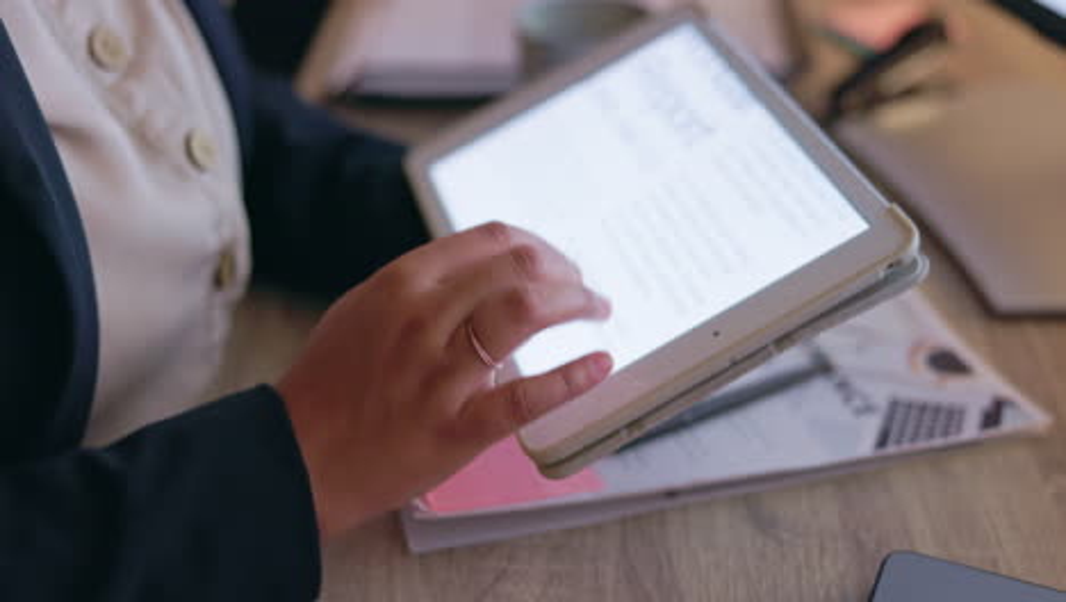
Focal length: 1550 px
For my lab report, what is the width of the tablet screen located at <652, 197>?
roughly 170 millimeters
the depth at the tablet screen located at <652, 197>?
roughly 606 millimeters
